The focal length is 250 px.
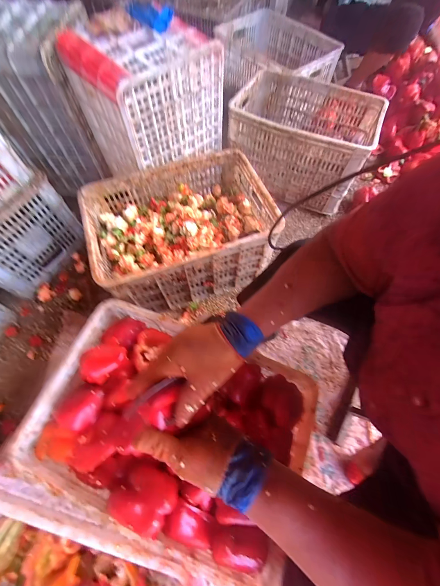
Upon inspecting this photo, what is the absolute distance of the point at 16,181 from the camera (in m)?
0.70

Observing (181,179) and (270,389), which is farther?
(181,179)

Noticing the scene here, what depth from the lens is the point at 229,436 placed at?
1.004ft

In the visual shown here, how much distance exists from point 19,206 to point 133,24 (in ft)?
1.93

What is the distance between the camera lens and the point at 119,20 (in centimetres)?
64.3

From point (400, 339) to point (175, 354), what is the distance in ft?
0.81

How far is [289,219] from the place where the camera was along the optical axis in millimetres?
1043

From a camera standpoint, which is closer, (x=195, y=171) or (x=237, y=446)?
(x=237, y=446)

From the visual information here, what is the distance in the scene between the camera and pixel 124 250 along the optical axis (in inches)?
29.68

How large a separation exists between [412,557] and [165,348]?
12.30 inches

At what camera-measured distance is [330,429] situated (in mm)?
719

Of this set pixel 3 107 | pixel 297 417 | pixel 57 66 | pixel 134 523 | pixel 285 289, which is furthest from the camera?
pixel 3 107

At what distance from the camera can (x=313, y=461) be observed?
2.277 feet

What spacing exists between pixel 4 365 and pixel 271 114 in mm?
1437

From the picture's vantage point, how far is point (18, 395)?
0.75 metres

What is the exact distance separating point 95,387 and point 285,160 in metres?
0.95

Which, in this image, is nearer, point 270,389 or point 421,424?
point 421,424

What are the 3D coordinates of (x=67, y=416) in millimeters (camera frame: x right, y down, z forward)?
(-294, 239, 477)

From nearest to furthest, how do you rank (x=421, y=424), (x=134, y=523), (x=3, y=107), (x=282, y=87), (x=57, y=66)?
1. (x=421, y=424)
2. (x=134, y=523)
3. (x=57, y=66)
4. (x=3, y=107)
5. (x=282, y=87)

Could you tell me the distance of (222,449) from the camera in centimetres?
28.7

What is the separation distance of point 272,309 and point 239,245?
362 mm

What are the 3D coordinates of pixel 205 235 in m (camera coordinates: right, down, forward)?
(-0.042, -0.172, 0.742)

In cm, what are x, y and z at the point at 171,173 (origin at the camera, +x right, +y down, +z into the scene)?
(-15.5, -38.5, 79.4)
